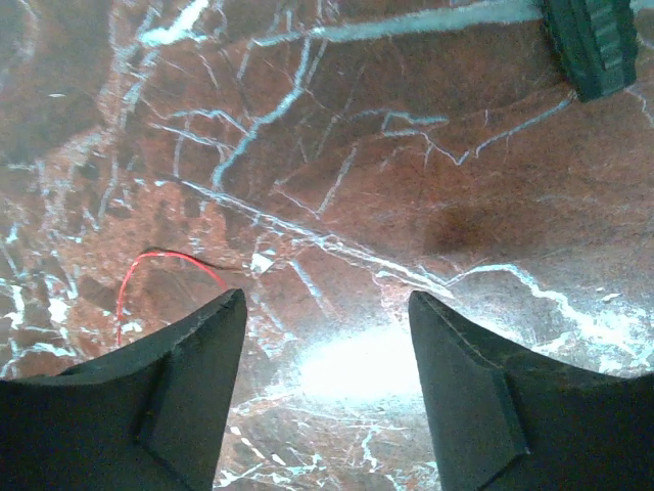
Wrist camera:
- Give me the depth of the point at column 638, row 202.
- 13.6 cm
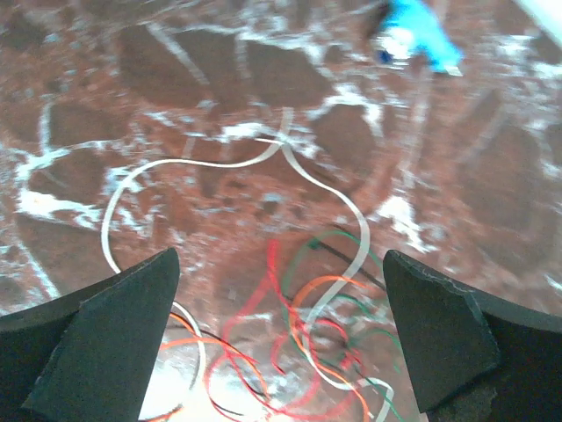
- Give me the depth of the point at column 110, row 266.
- 25.3 cm
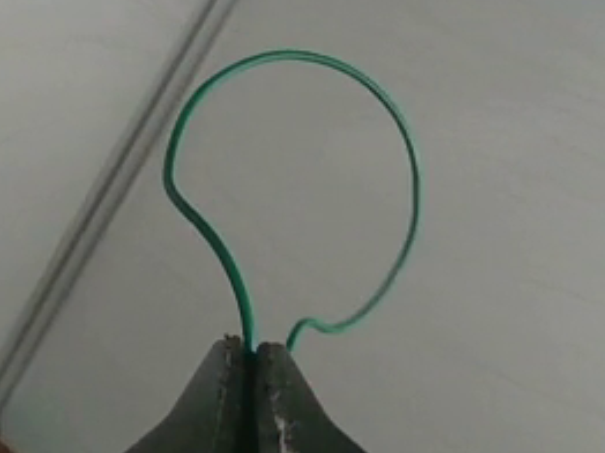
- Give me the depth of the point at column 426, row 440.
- 88.4 cm
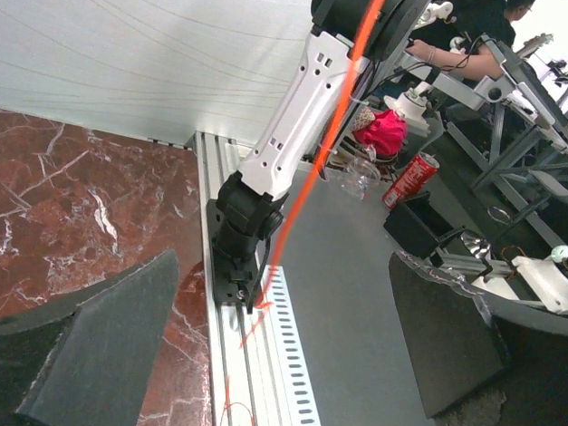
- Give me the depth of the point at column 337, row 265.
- 62.8 cm
